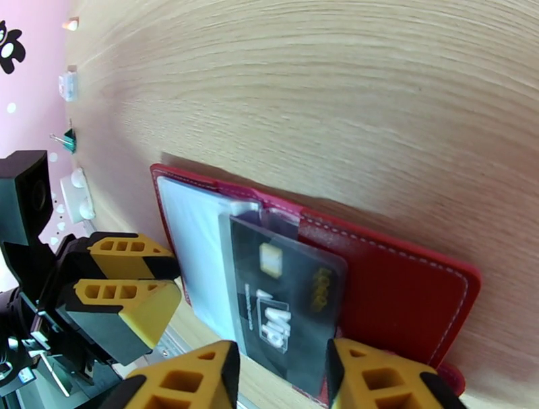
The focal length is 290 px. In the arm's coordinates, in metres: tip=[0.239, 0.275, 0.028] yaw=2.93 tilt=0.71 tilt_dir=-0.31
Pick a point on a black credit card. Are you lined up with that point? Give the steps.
Black credit card: pixel (290, 295)
Spot straight below the gripper: (307, 331)
Offset right in the image ≈ -0.008 m
Offset up in the image ≈ 0.015 m
Image right, in the arm's axes = (cos(yaw), sin(yaw)) = (cos(2.93), sin(2.93)) = (-0.978, 0.210)
Image up, in the arm's axes = (-sin(yaw), cos(yaw)) = (-0.210, -0.978)
Move = offset right × image right + offset up × image up = -0.008 × (-0.978, 0.210) + 0.015 × (-0.210, -0.978) = (0.005, -0.016) m
Goal = tip + move = (0.239, 0.275) + (0.005, -0.016) = (0.244, 0.259) m
Distance to move = √(0.005² + (-0.016)²) = 0.017 m
Lined up (within 0.02 m)? 0.017 < 0.02, so yes
